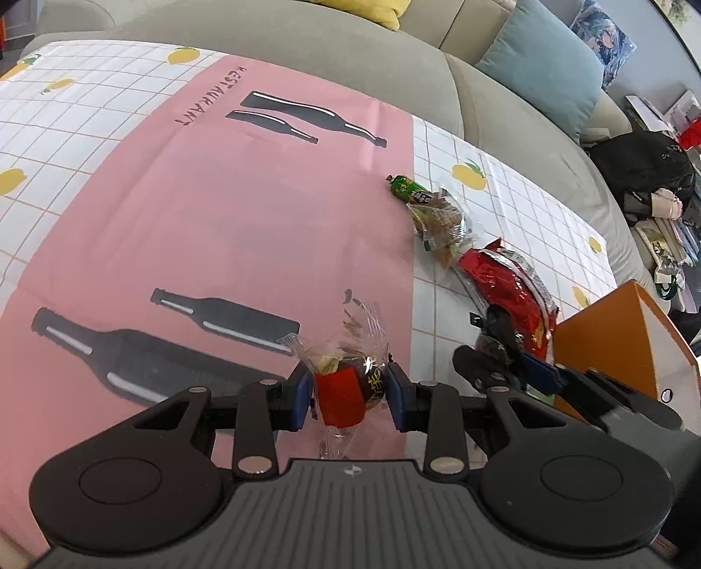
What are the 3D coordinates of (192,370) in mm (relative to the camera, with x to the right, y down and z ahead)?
(-93, 46, 171)

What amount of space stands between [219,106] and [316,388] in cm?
31.5

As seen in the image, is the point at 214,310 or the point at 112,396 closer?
the point at 112,396

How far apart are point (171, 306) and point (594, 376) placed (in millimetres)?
271

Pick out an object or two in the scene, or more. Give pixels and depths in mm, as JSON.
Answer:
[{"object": "pink bottle-print cloth", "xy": [218, 218], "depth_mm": 226}, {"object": "red label", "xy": [342, 396], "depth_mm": 129}]

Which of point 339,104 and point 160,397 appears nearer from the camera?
point 160,397

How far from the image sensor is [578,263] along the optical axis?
421mm

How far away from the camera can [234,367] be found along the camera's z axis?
18.2 cm

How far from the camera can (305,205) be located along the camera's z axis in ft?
0.86

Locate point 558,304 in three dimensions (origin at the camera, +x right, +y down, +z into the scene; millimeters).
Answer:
(250, 15, 340)

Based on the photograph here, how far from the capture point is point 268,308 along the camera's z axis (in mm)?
208

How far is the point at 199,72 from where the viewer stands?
31.2cm

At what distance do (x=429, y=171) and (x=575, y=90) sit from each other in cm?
93.8

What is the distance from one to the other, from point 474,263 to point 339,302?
12.9cm

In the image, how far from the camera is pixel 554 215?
18.25 inches

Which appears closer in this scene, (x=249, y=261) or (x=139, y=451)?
(x=139, y=451)

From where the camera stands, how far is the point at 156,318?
176 millimetres

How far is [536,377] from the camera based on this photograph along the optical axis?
0.598 ft
